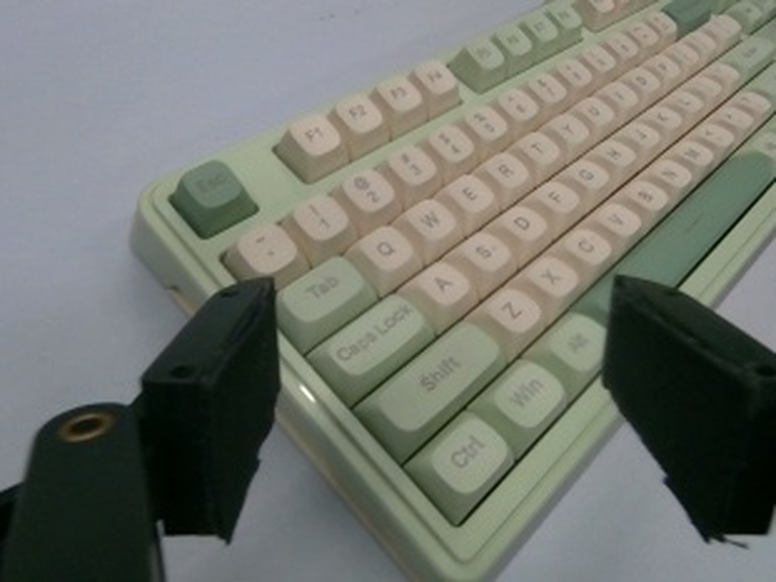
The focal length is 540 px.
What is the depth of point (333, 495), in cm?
14.7
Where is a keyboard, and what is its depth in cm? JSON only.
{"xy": [587, 151], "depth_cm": 20.7}
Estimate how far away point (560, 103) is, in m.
0.212
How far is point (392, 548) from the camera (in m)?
0.133
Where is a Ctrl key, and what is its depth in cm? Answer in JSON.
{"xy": [462, 463], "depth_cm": 12.7}
